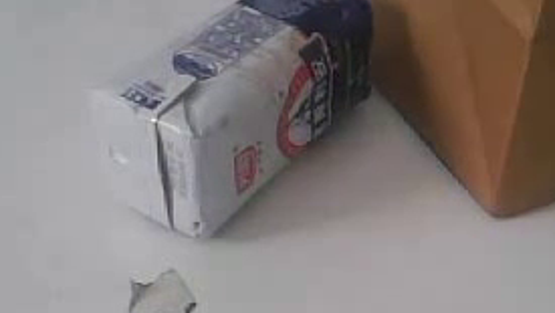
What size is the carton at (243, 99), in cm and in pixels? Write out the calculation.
Actual size ≈ 10.8 cm
Opposite edges: (119, 190), (369, 8)
Size in the image = √((369 − 119)² + (190 − 8)²) = 309 px
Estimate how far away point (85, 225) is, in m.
0.332
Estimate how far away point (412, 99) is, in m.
0.371
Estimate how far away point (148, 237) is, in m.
0.330
